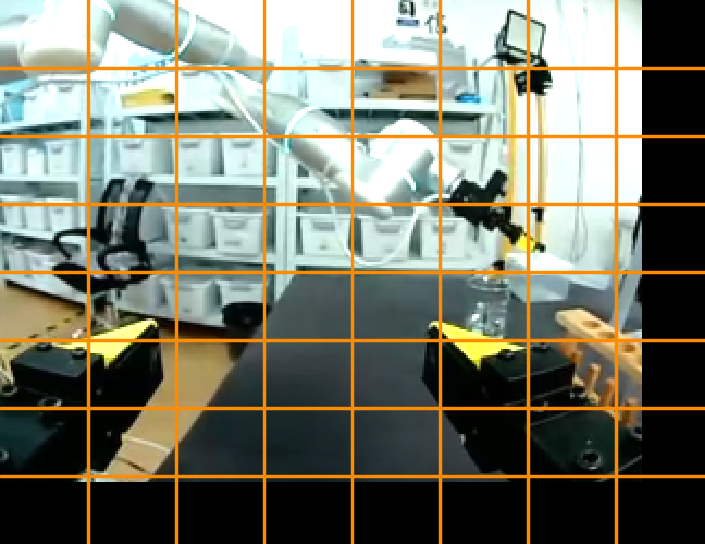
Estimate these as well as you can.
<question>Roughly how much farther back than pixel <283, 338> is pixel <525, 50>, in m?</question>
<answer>1.05 meters</answer>
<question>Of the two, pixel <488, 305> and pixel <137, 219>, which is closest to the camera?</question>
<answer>pixel <488, 305></answer>
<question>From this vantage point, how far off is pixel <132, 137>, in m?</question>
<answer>1.96 meters</answer>
